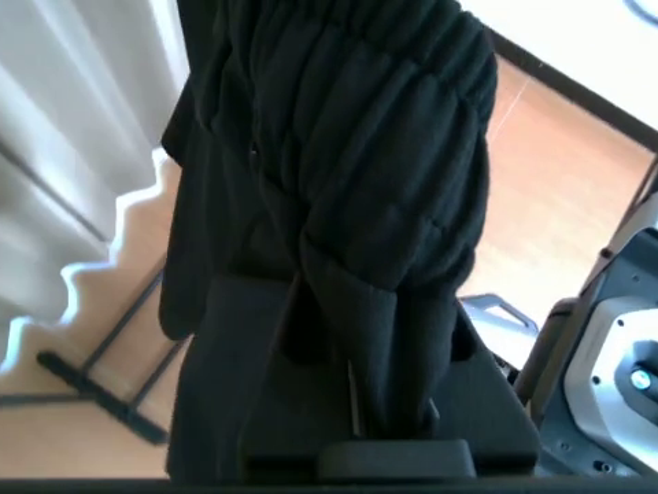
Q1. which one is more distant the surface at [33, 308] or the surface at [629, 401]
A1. The surface at [33, 308].

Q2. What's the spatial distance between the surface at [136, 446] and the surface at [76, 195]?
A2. Approx. 26.2 in.

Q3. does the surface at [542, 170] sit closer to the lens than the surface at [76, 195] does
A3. No.

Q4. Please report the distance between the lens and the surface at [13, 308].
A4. Approx. 42.9 in.

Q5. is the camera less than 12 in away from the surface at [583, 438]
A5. No.

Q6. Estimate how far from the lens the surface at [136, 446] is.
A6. Approx. 46.2 in.

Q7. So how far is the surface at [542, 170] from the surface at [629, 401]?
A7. Approx. 52.8 in.

